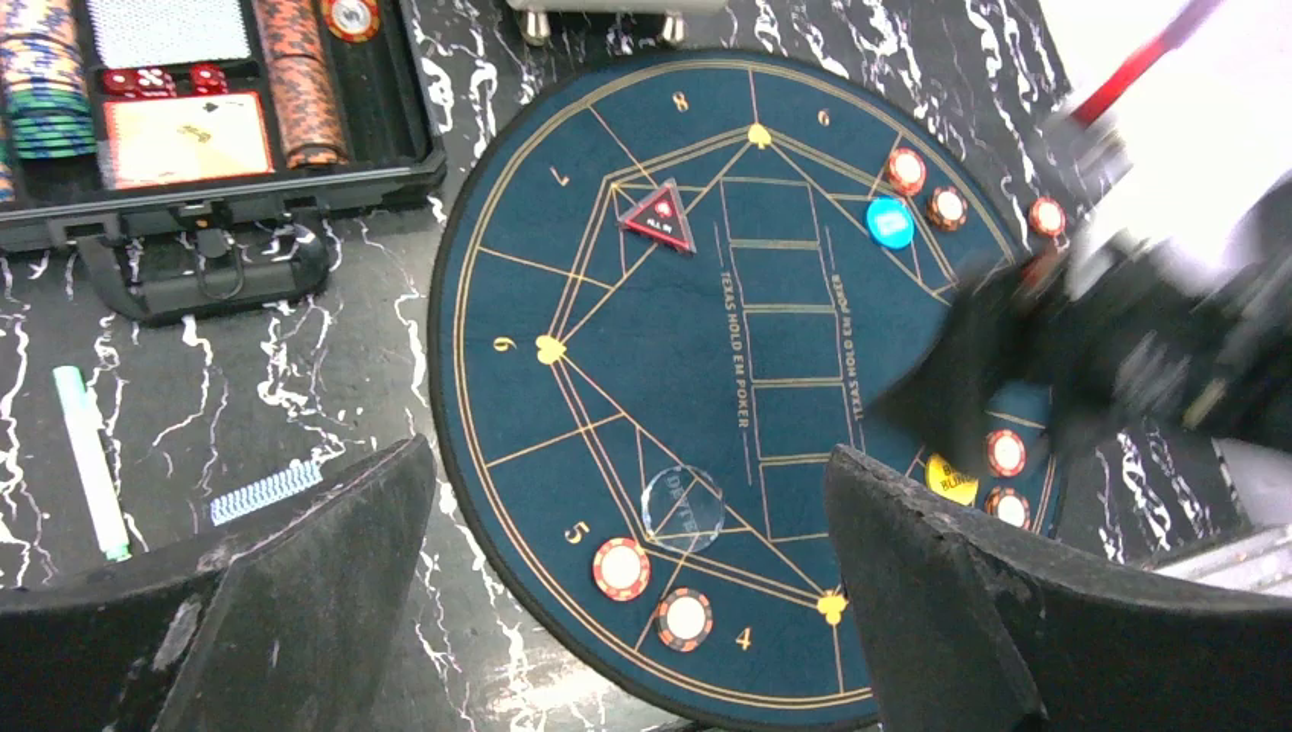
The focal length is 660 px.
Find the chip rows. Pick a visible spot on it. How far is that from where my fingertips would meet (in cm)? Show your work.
Where the fingertips would meet: pixel (623, 451), depth ≈ 14.9 cm
Chip rows: pixel (291, 78), depth ≈ 45.4 cm
Forward = object depth - fingertip depth = 45.4 - 14.9 = 30.5 cm
Right of the fingertips ≈ -23.6 cm
Down from the fingertips ≈ -22.2 cm
Total distance = √(forward² + right² + down²) = √(30.5² + (-23.6)² + (-22.2)²) = 44.5 cm
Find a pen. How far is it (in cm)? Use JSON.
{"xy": [93, 459], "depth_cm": 40.2}
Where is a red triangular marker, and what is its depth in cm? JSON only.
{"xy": [658, 218], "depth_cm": 54.1}
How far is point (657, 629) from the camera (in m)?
0.465
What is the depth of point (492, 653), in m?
0.440
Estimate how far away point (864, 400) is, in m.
0.561
